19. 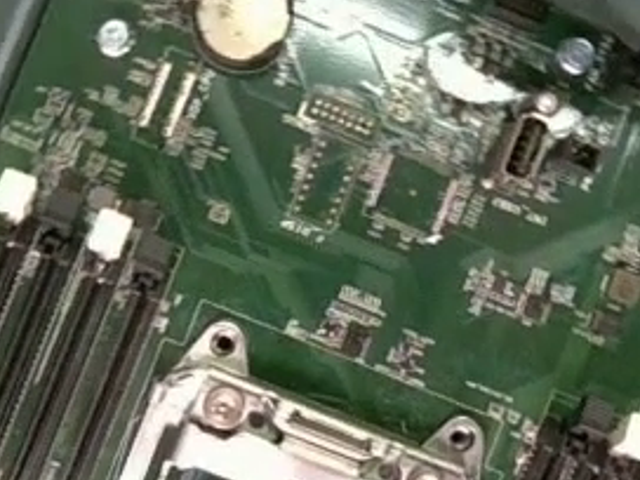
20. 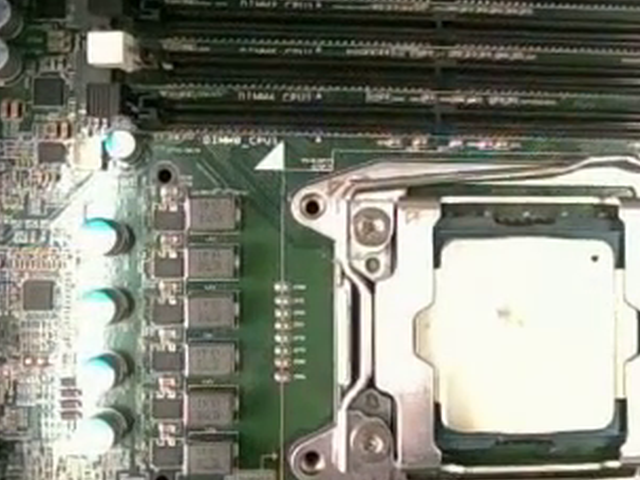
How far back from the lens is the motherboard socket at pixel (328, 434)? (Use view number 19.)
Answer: 19.8 centimetres
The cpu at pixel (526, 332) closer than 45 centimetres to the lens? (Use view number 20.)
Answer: yes
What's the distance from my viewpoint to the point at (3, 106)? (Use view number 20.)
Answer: 18.9 centimetres
